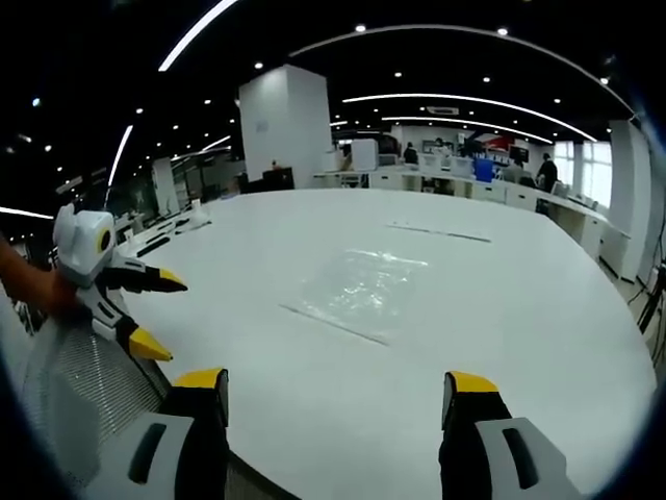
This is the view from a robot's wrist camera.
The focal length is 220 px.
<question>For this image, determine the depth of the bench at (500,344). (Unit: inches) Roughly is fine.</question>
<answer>8</answer>
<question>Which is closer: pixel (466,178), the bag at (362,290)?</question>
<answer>bag at (362,290)</answer>
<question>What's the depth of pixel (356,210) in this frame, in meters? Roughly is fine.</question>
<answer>0.76</answer>
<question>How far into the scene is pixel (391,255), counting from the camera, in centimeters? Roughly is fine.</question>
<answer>43</answer>
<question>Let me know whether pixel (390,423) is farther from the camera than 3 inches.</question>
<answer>Yes.</answer>
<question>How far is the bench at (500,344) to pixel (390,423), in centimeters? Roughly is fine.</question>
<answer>16</answer>
